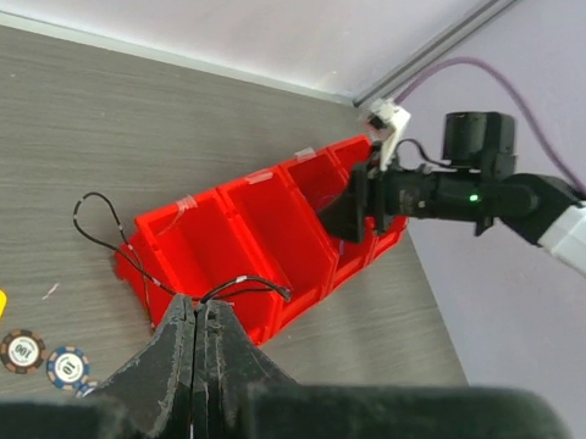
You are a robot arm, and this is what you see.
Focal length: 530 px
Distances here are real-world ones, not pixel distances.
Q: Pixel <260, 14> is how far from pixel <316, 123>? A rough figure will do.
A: About 24 centimeters.
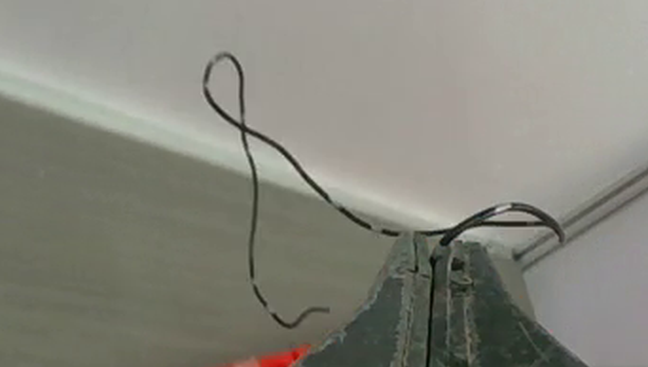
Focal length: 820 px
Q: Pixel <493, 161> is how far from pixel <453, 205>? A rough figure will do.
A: About 10 centimeters.
